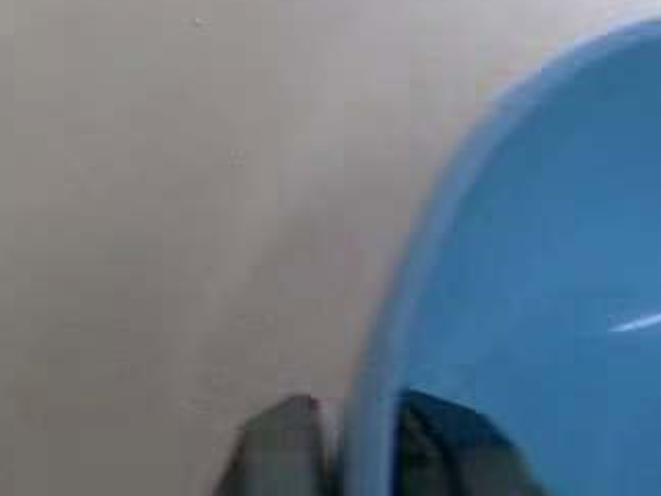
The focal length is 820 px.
**Question:** Does the spot at pixel (231, 93) sit beyond the 7 centimetres mark from the camera?
1: No
2: Yes
**Answer:** 2

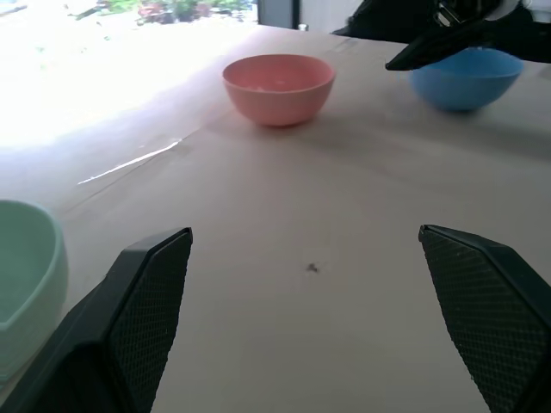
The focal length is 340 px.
**Question:** Does the spot at pixel (304, 97) sit beyond the 66 centimetres mark from the camera?
1: Yes
2: No
**Answer:** 2

